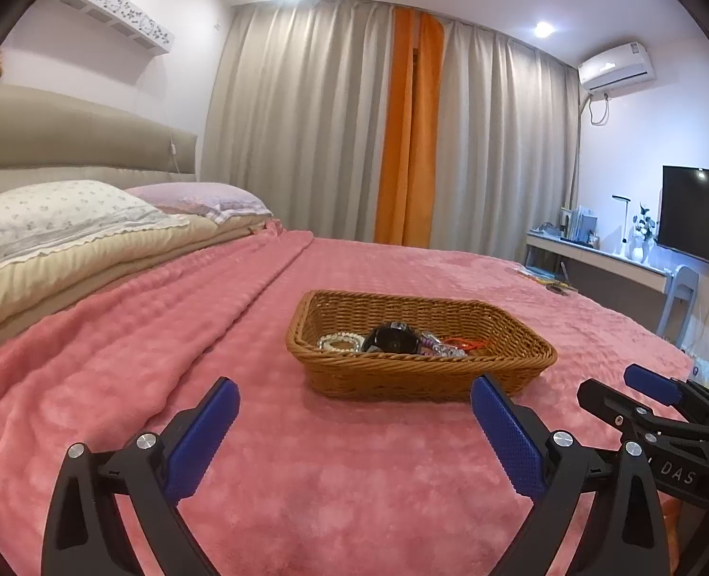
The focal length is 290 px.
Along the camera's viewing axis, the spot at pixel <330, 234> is 204cm out.
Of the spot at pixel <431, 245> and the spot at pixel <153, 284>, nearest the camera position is the spot at pixel <153, 284>.
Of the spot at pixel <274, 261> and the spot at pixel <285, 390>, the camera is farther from the spot at pixel <274, 261>.
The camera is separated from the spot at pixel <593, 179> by 171cm.
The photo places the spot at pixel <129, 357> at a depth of 24cm.
